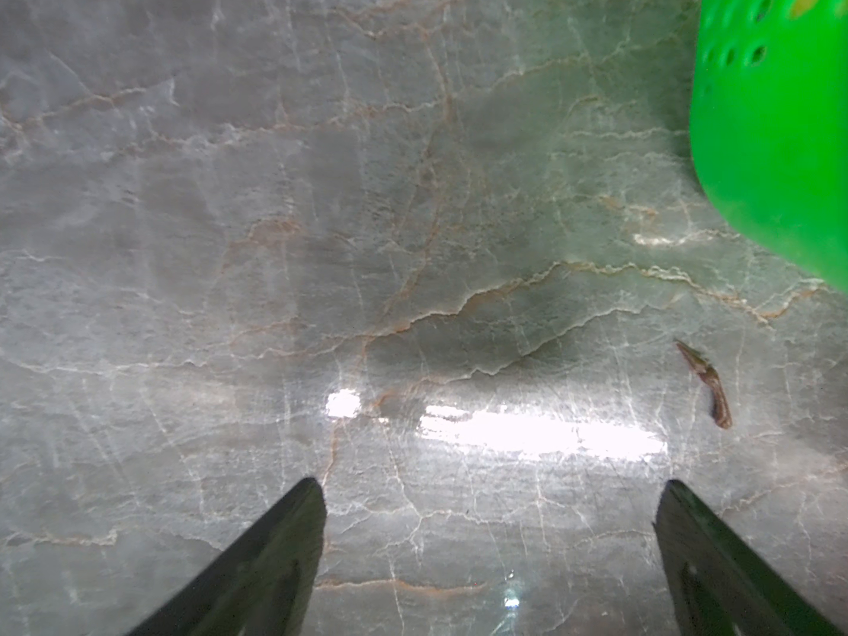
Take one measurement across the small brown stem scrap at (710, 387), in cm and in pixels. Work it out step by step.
True size ≈ 3.0 cm
Edges: (690, 347), (730, 426)
Apparent size = √((730 − 690)² + (426 − 347)²) = 89 px
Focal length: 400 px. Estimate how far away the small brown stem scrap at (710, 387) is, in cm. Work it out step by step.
Distance = focal length × true size / apparent size = 400 × 3.0 / 89 = 13.5 cm
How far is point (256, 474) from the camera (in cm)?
12.6
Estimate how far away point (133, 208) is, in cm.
11.0
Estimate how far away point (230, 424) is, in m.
0.123
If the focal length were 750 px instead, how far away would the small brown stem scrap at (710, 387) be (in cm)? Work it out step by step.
Distance = focal length × true size / apparent size = 750 × 3.0 / 89 = 25.3 cm
